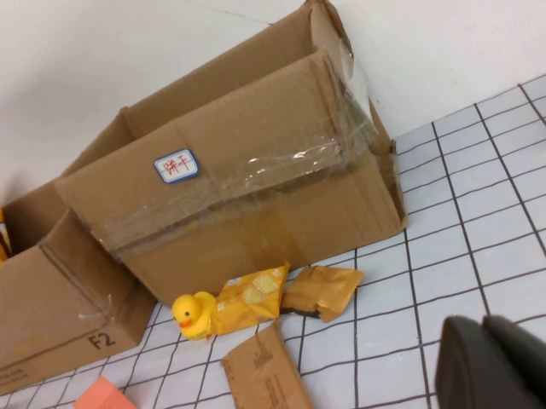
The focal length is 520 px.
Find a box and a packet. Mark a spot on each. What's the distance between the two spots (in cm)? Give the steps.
Box: pixel (254, 165), depth ≈ 41.4 cm
Packet: pixel (321, 291), depth ≈ 41.5 cm
Offset across the image ≈ 11.5 cm
Depth offset = 41.5 - 41.4 = 0.1 cm
Distance = √(offset across the image² + depth offset²) = √(11.5² + 0.1²) = 11.5 cm
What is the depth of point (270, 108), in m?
0.381
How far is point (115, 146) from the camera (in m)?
0.560
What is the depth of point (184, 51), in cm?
57.9
